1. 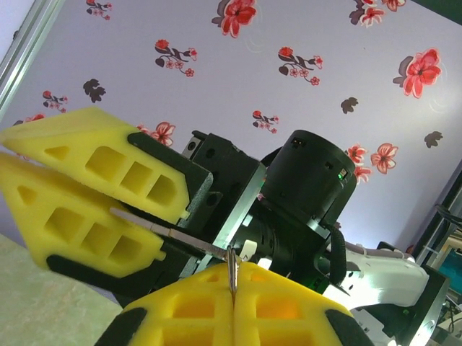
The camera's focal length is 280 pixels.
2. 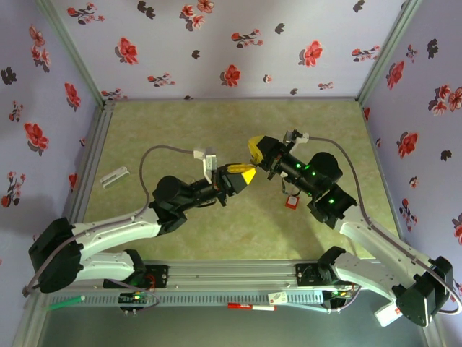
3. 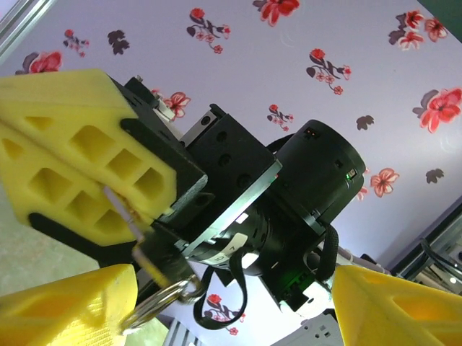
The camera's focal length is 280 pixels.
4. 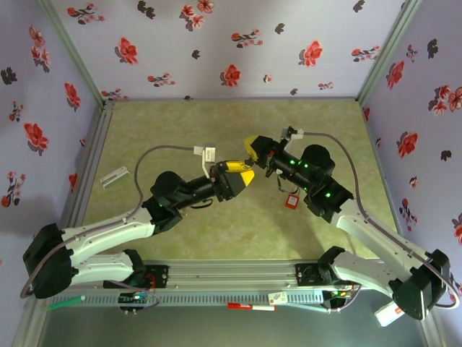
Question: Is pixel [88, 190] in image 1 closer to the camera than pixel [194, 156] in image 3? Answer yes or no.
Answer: Yes.

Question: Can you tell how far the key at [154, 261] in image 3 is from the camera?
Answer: Roughly 10.9 centimeters.

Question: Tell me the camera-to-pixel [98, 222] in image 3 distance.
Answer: Roughly 9.8 centimeters.

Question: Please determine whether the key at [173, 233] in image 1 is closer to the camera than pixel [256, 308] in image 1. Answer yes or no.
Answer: No.

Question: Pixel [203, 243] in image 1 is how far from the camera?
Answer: Roughly 11.6 centimeters.

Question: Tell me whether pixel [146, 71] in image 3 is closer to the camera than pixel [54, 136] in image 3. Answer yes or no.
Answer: No.

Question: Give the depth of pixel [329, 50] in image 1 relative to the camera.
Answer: Roughly 66.0 centimeters.

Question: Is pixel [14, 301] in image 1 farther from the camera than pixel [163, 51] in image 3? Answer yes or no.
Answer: No.

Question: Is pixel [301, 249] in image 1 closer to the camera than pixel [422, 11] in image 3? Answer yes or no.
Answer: Yes.

